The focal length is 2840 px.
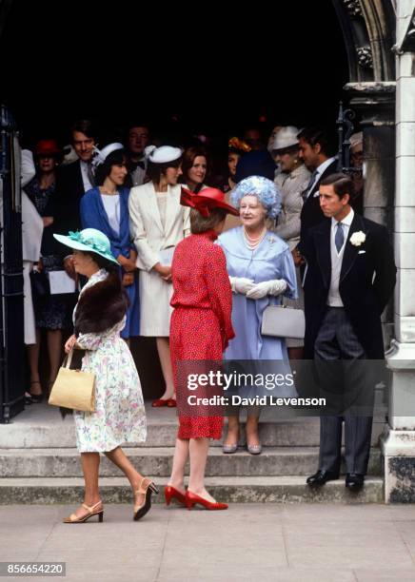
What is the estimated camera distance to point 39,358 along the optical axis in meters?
23.2

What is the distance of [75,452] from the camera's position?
19031mm

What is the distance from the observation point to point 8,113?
19469mm

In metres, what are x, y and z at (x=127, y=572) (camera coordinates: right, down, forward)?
(-0.42, 1.46, 14.78)

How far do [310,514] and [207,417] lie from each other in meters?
0.87

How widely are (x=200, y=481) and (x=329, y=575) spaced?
3.11 metres

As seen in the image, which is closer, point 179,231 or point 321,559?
point 321,559

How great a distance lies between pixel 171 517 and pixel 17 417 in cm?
275

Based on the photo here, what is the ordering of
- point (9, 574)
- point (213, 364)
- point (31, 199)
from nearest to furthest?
point (9, 574), point (213, 364), point (31, 199)

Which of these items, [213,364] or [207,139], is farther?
[207,139]

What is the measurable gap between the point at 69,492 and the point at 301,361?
176 cm

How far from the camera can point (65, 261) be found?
21.3 m

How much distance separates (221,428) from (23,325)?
3055mm

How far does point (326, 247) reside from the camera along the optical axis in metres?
18.2

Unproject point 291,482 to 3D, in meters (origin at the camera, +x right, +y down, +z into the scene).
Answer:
(0.55, 1.24, 18.37)

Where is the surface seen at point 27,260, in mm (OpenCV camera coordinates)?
(-1341, -230, 21109)

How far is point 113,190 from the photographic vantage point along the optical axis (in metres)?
20.8

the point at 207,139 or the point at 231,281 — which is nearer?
the point at 231,281

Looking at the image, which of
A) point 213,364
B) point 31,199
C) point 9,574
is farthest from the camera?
point 31,199

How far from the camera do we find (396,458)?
1816 centimetres

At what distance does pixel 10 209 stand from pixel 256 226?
6.20ft

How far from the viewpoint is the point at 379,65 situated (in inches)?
741

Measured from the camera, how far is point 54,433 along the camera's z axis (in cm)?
1928
